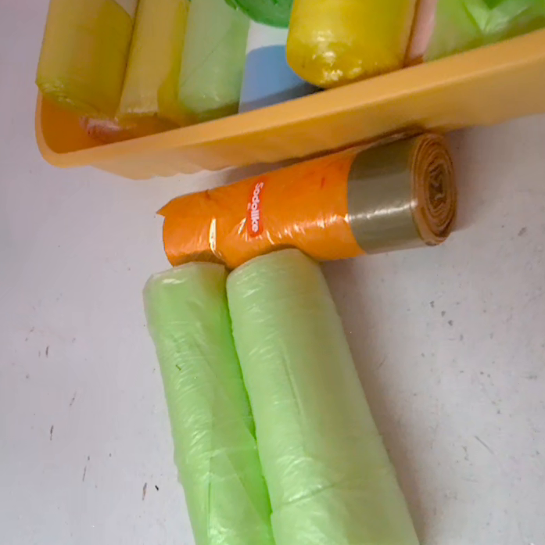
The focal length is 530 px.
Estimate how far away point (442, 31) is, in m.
0.17
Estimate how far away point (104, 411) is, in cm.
38.2
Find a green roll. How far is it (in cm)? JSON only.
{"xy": [343, 528], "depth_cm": 19.7}
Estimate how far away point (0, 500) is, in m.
0.46
